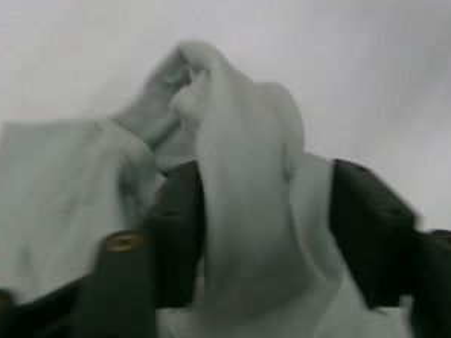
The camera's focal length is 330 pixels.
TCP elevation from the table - 107 millimetres
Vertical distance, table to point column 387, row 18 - 0 millimetres
